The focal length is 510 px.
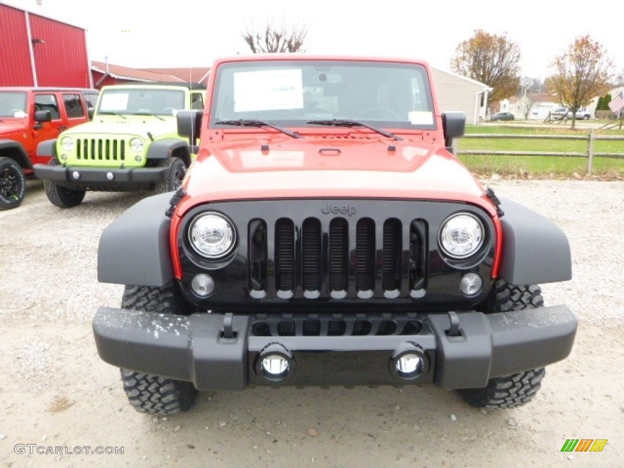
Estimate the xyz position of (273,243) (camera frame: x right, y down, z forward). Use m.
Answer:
(-0.14, 0.04, 1.91)

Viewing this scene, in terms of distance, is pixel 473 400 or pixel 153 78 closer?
pixel 473 400

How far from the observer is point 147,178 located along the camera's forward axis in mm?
6164

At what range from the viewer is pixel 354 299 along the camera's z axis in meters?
1.97

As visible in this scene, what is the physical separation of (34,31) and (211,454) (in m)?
17.3

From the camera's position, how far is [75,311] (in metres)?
3.69

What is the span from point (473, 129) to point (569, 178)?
23420 millimetres

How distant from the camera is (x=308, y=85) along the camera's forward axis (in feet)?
10.3

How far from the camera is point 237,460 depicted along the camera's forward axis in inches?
88.0

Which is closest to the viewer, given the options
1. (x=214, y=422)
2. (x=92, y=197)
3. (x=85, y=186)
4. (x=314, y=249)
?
(x=314, y=249)

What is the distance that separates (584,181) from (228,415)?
363 inches

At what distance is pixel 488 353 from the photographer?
1.83 meters

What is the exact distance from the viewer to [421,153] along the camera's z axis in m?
2.59

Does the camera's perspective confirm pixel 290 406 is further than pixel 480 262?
Yes

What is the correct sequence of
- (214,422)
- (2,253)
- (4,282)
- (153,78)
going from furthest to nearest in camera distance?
1. (153,78)
2. (2,253)
3. (4,282)
4. (214,422)

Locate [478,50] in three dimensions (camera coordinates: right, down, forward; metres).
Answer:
(15.67, -17.34, 48.16)

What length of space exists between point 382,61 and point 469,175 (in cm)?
131

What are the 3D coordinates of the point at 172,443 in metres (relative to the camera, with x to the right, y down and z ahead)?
(-0.64, 0.96, 2.33)

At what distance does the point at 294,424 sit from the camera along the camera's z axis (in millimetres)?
2473

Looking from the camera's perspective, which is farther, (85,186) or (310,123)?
(85,186)

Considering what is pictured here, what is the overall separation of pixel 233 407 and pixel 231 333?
922mm

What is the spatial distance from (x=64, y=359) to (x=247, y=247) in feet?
5.87

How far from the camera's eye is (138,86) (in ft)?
24.6
